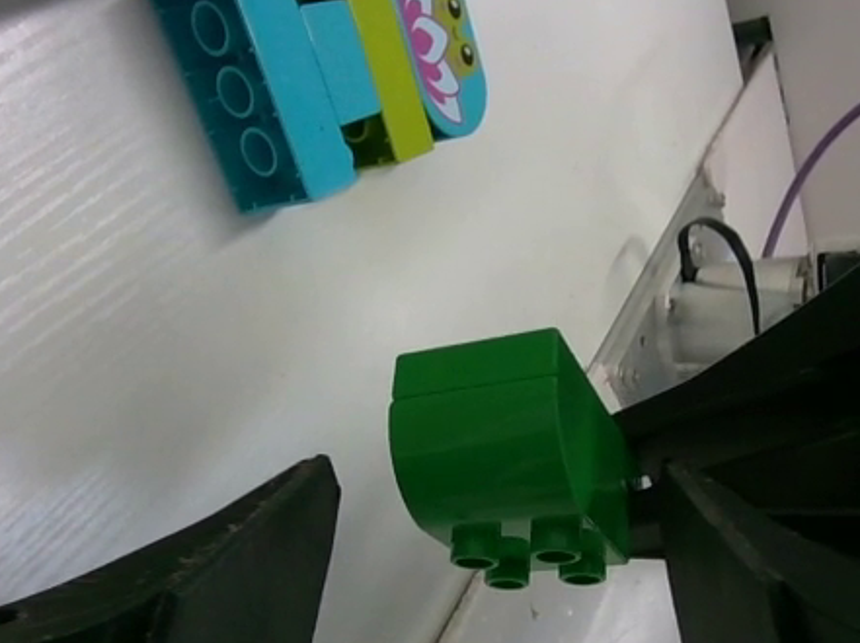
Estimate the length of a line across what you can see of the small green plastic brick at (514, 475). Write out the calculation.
Actual size ≈ 4.2 cm
Edges: (491, 339), (531, 567)
Apparent size = sqrt((531 - 491)^2 + (567 - 339)^2) = 231 px
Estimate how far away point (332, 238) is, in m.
0.250
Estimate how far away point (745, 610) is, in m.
0.094
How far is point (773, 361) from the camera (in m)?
0.154
